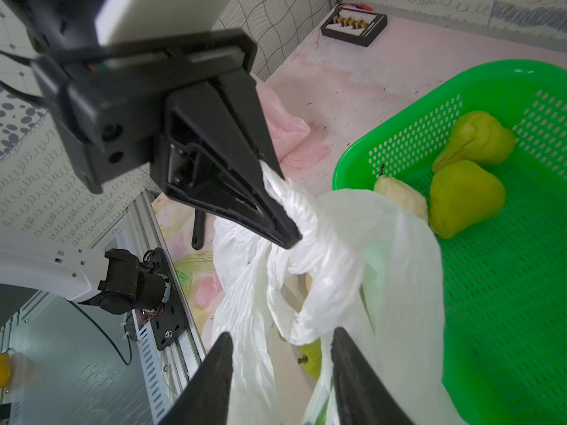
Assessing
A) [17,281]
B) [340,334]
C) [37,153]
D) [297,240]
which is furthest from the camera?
[37,153]

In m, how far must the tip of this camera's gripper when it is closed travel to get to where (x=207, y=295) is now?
0.39

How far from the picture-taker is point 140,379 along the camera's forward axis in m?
0.44

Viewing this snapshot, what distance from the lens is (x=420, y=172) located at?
0.36 m

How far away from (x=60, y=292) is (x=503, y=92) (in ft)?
2.09

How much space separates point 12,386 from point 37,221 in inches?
15.09

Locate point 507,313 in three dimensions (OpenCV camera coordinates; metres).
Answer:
(0.250, 0.104, 0.272)

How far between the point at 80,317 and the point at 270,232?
2.301 feet

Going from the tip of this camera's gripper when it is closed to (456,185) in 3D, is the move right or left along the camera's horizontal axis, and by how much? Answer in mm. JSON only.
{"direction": "right", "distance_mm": 201}

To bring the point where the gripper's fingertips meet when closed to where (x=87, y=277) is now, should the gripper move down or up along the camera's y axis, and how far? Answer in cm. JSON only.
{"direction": "down", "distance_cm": 4.2}

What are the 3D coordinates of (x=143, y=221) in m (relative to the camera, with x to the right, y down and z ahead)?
(-0.365, 0.020, 0.616)

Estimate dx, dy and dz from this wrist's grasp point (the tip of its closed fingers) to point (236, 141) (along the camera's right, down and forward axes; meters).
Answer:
(-0.020, -0.078, 0.007)

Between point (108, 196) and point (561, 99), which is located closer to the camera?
point (561, 99)

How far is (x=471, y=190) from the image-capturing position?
0.27m

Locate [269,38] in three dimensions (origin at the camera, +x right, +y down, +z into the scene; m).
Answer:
(-0.038, -0.431, 0.622)

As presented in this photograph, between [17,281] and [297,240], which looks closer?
[297,240]

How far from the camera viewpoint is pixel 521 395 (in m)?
0.25

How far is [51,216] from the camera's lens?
57.7 centimetres

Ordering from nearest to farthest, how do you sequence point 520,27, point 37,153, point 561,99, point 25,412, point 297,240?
point 297,240
point 561,99
point 520,27
point 37,153
point 25,412

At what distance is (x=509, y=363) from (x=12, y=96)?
0.83 meters

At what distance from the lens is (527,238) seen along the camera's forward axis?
0.29 metres

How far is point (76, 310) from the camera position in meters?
0.59

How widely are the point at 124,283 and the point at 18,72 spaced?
0.40 meters

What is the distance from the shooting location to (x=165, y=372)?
424 millimetres

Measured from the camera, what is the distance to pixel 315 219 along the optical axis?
103 millimetres

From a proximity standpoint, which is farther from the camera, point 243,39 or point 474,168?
point 474,168

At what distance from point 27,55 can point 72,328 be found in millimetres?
546
